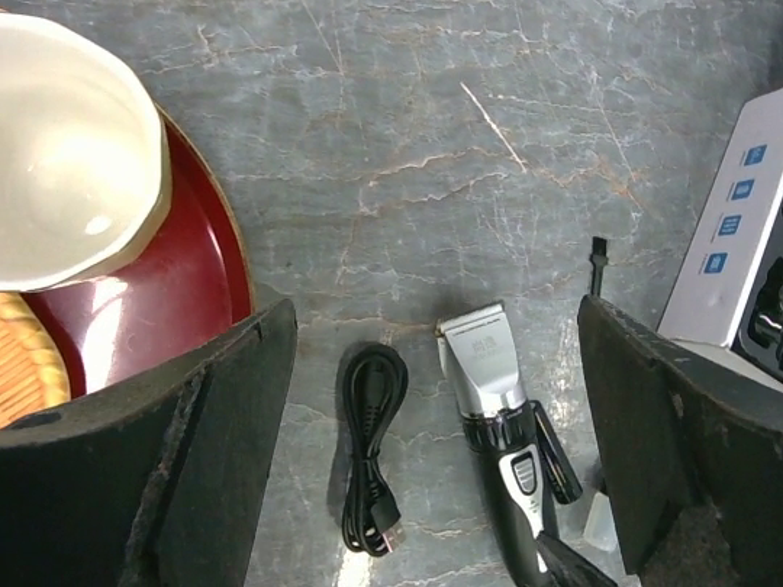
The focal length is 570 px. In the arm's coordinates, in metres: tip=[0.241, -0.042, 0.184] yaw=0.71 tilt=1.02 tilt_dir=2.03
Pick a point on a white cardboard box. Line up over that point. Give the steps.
White cardboard box: pixel (703, 313)
Spot straight below the gripper: (321, 305)
Error right in the picture ≈ 0.240 m
Error up in the picture ≈ -0.007 m
Picture right, in the arm's axes = (cos(yaw), sin(yaw)) = (cos(0.71), sin(0.71)) = (0.758, 0.652)
Picture up, in the arm's axes = (-sin(yaw), cos(yaw)) = (-0.652, 0.758)
Move = error right × picture right + error up × picture up = 0.240 × (0.758, 0.652) + (-0.007) × (-0.652, 0.758) = (0.186, 0.151) m
Goal = tip + move = (0.241, -0.042) + (0.186, 0.151) = (0.427, 0.109) m
Distance to move = √(0.186² + 0.151²) = 0.240 m
Already lined up (within 0.02 m)? 0.240 ≥ 0.02, so no
